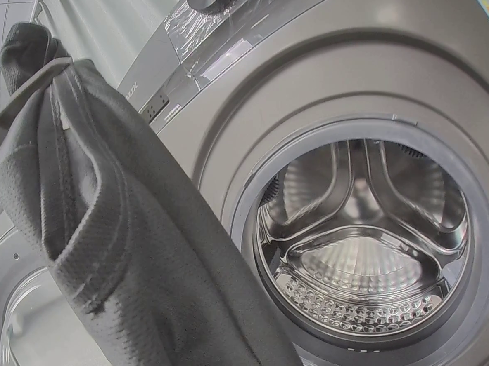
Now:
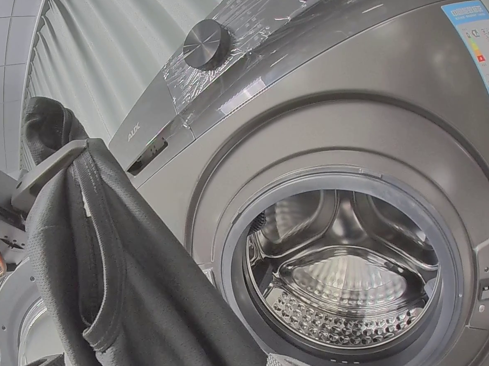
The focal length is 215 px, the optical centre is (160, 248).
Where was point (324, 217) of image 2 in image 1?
[336, 197]
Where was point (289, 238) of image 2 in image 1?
[298, 219]
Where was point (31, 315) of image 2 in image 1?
[15, 296]
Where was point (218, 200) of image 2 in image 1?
[226, 162]
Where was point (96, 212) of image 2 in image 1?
[77, 122]
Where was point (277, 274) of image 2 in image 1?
[284, 259]
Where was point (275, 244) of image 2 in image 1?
[283, 226]
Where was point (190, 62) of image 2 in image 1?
[195, 4]
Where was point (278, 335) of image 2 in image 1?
[291, 321]
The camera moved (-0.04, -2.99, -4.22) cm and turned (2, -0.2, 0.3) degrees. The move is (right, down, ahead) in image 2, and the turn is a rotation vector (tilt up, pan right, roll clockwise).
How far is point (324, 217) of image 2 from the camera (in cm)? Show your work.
In image 1: (336, 197)
Lens distortion: too large to triangulate
Depth ≈ 41.1 cm
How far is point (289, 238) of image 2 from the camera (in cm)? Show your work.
In image 1: (298, 219)
Lens distortion: too large to triangulate
Depth ≈ 50.6 cm
